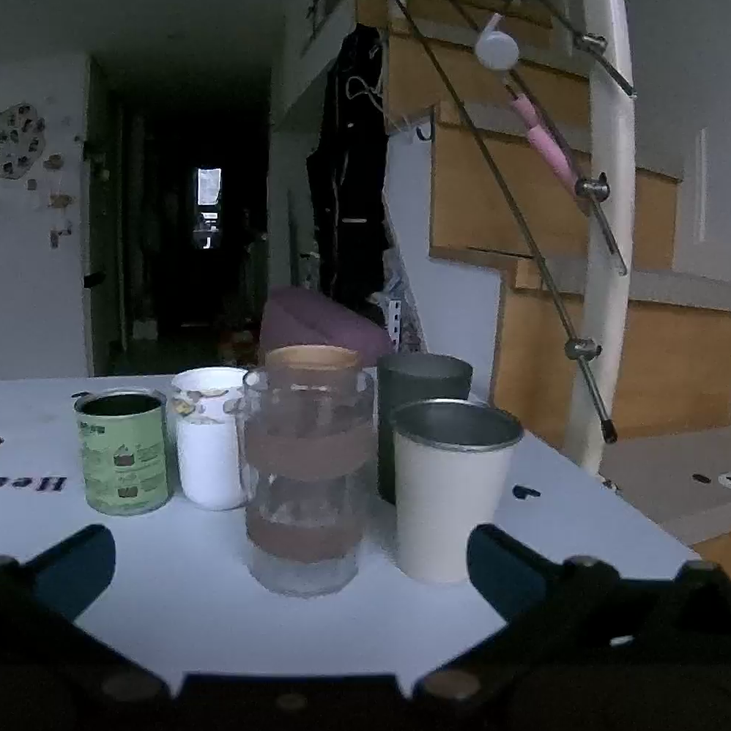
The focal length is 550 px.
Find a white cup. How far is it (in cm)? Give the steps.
Location: (212, 437)
Edge pixels: (206, 507), (208, 367)
Apparent span = √((208 - 206)² + (507 - 367)²) = 140 px
Real span ≈ 10.4 cm
Distance = focal length × real span / apparent span = 550 × 10.4 / 140 = 40.9 cm
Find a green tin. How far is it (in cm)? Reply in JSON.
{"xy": [124, 452], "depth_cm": 37.5}
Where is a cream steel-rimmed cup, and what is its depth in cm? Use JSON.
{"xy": [450, 487], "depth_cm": 29.0}
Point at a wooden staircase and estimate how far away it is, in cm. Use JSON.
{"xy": [684, 370], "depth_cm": 70.3}
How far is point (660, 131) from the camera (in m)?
0.867
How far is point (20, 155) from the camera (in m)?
2.402
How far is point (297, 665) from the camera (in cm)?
25.4
